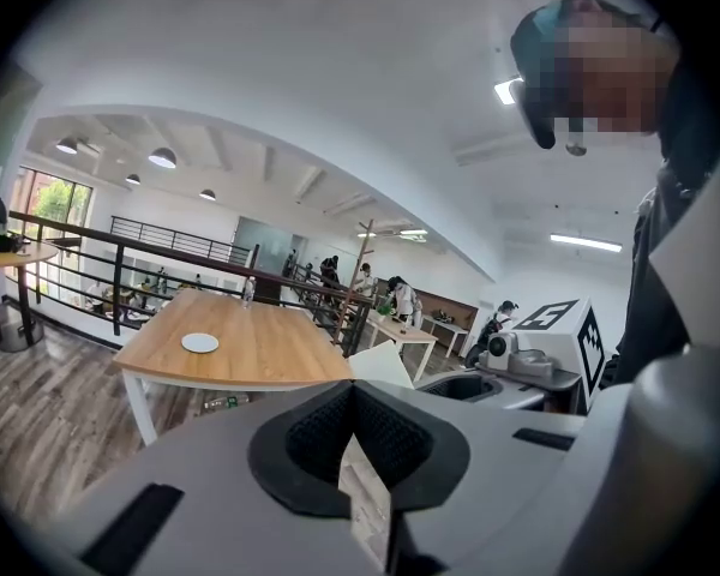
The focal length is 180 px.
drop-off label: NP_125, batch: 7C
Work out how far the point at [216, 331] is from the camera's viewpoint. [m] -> The point at [216, 331] sits about 0.76 m away.
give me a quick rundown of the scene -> Fisheye view of a bright white indoor space with wood-look flooring, dark railings and several people working in the background. A wooden-topped table stands in front, and grey gripper hardware fills the bottom of the frame. A person with a blurred face is at the upper right, near a white box with black marker patterns.
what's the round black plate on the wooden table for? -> The round plate-like item on the wooden table is white, not black, and it looks empty.
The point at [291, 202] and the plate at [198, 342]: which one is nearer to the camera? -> The plate at [198, 342] is closest.
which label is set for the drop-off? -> The drop-off label is NP_125.
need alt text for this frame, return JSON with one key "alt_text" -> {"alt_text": "Fisheye view over a grey gripper of a wooden table by a dark railing, with people working in a bright white room."}
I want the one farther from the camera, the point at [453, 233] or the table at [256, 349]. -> The point at [453, 233] is the farther one.
